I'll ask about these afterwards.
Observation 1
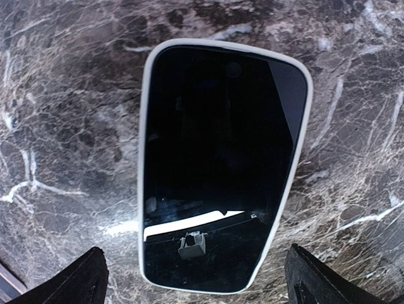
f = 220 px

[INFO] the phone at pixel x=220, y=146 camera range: 103 mm
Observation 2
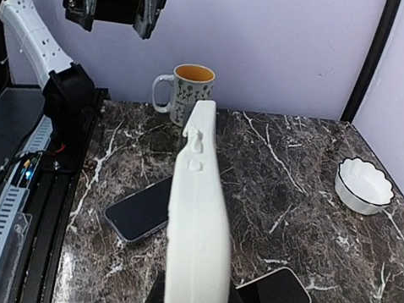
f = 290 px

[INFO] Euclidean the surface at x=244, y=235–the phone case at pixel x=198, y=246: 403 mm
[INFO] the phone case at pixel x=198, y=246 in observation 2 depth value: 62 mm
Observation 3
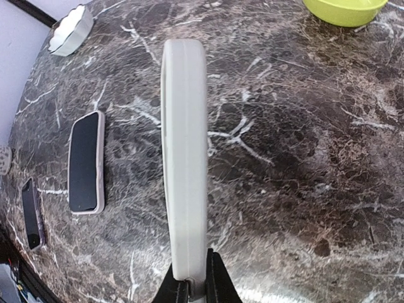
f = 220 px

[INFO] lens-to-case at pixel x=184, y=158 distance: 62 mm
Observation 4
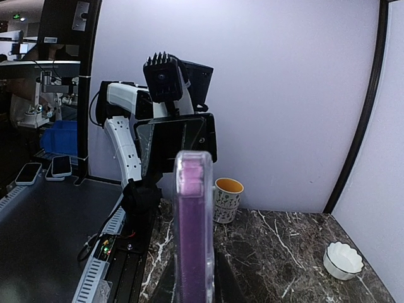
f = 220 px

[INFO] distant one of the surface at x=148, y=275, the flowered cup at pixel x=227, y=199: the flowered cup at pixel x=227, y=199
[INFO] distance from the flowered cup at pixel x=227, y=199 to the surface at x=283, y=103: 358 mm
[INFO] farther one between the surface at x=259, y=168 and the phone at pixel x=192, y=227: the surface at x=259, y=168
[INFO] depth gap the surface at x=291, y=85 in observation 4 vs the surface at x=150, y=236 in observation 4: 104 mm
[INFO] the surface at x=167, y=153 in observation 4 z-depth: 264 mm
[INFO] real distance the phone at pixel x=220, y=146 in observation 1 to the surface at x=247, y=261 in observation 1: 80 mm
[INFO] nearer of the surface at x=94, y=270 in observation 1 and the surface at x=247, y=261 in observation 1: the surface at x=94, y=270 in observation 1
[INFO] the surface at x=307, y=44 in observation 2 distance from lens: 687 mm
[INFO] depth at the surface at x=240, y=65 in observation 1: 90 mm
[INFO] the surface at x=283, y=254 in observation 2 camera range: 426 mm
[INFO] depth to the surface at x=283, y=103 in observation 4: 660 mm
